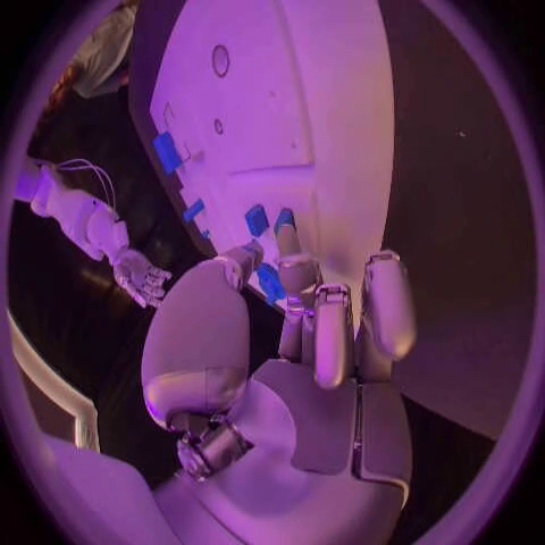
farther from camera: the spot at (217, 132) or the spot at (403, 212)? The spot at (217, 132)
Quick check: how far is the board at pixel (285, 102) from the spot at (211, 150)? 4.8 inches
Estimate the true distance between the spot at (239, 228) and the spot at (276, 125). 5.9 inches
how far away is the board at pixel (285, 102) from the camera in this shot 2.8 inches
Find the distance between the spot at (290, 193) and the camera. 4.6 inches
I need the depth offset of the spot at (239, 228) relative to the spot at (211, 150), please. 2.7 inches
